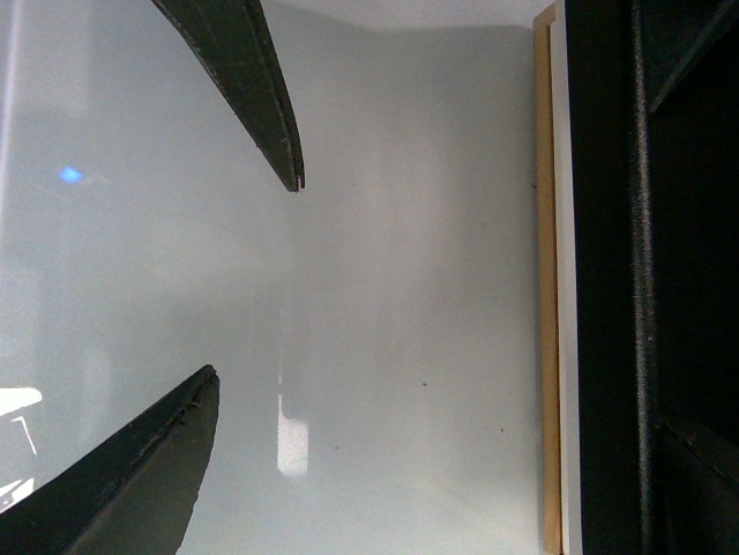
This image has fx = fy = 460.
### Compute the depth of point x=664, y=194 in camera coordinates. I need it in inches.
3 inches, roughly.

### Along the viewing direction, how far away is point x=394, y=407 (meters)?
About 0.24 meters from the camera.

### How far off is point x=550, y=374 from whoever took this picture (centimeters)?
That's 27 centimeters.

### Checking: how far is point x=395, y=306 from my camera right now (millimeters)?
241 millimeters from the camera.

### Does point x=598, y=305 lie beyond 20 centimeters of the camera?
No

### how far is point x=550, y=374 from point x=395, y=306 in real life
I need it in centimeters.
The distance is about 11 centimeters.

